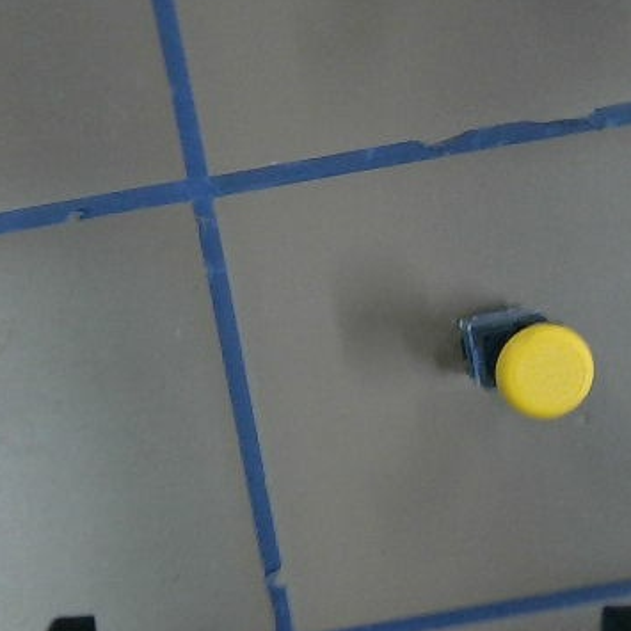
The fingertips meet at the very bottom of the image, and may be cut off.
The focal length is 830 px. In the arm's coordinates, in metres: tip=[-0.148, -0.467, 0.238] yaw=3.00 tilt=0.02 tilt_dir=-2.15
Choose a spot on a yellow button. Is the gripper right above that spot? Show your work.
Yellow button: pixel (546, 367)
Spot straight below the gripper: (304, 403)
Gap right in the image ≈ 0.094 m
Gap up in the image ≈ 0.027 m
Image right, in the arm's axes = (cos(yaw), sin(yaw)) = (cos(3.00), sin(3.00)) = (-0.990, 0.141)
Image up, in the arm's axes = (-sin(yaw), cos(yaw)) = (-0.141, -0.990)
Move = gap right × image right + gap up × image up = 0.094 × (-0.990, 0.141) + 0.027 × (-0.141, -0.990) = (-0.097, -0.013) m
Goal = tip + move = (-0.148, -0.467) + (-0.097, -0.013) = (-0.245, -0.480) m
Length of the move = √((-0.097)² + (-0.013)²) = 0.098 m
Lined up (within 0.02 m)? 0.098 ≥ 0.02, so no
